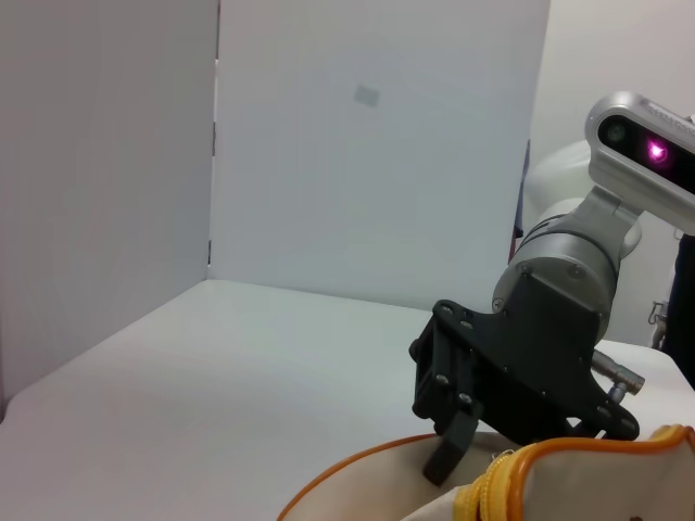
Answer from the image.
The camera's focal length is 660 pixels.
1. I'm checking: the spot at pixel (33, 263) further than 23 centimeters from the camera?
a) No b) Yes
b) Yes
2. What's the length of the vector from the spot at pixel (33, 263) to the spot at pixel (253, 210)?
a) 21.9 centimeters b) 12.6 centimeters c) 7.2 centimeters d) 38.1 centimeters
d) 38.1 centimeters
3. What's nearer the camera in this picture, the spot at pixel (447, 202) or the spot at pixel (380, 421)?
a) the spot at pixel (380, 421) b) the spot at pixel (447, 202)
a) the spot at pixel (380, 421)
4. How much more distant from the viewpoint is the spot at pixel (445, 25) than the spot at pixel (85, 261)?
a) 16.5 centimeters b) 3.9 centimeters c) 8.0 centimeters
a) 16.5 centimeters
